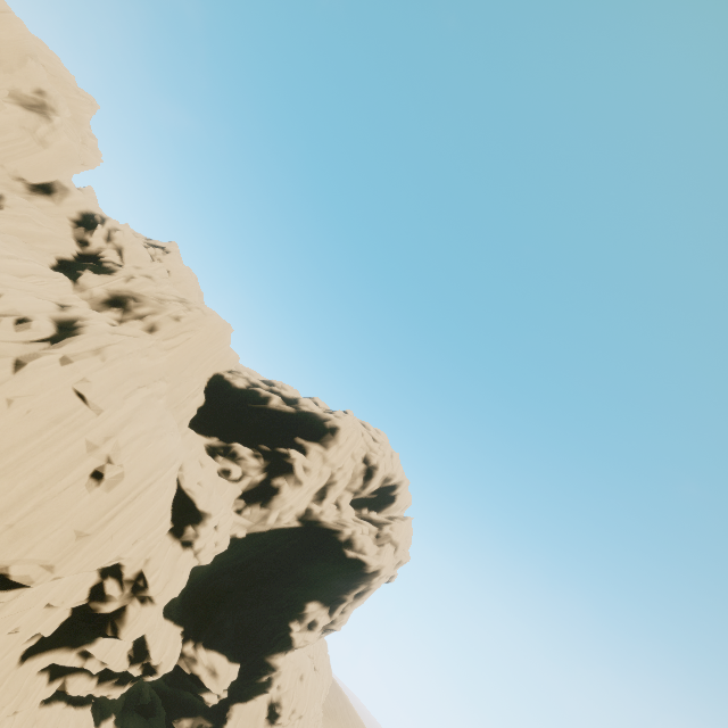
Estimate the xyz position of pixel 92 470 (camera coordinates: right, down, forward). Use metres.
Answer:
(-14.49, 5.68, 19.44)

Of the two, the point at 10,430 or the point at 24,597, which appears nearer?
the point at 10,430

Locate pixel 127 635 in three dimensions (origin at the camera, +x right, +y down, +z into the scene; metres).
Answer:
(-15.51, 17.83, 23.92)

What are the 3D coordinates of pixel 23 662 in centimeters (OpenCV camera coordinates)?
(-2069, 1814, 2211)

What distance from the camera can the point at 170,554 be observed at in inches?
1074

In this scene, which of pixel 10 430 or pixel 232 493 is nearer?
pixel 10 430

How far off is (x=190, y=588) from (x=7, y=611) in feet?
73.9

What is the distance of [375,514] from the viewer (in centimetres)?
4544

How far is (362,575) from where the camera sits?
40.8 metres

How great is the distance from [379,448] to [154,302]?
28.7 metres

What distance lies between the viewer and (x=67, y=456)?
18.5 m

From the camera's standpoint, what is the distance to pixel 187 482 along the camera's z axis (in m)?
26.7

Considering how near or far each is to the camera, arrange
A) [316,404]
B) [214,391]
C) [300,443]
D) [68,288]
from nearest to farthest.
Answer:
1. [68,288]
2. [300,443]
3. [214,391]
4. [316,404]

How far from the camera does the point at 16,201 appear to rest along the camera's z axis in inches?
1164

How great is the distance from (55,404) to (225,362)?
75.4ft

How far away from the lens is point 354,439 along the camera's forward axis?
134 feet

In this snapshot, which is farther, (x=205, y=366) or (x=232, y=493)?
(x=205, y=366)

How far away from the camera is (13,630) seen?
19.2 meters

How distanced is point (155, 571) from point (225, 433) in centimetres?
1296

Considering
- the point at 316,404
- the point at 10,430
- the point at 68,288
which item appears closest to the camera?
the point at 10,430

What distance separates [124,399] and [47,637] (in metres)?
16.5

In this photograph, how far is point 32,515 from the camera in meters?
16.7

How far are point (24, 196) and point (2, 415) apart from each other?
94.4 ft
